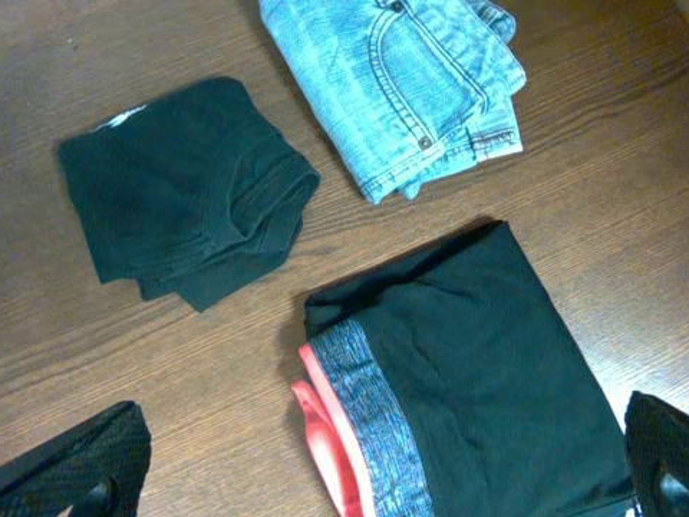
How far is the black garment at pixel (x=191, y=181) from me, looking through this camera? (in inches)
In this image, the depth of the black garment at pixel (x=191, y=181) is roughly 13.3 inches.
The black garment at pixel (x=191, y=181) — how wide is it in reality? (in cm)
From the image, the width of the black garment at pixel (x=191, y=181) is estimated at 16.3 centimetres.
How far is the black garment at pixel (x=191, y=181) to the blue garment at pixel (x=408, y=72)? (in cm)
Between the black garment at pixel (x=191, y=181) and the blue garment at pixel (x=408, y=72), the distance is 18.0 centimetres.
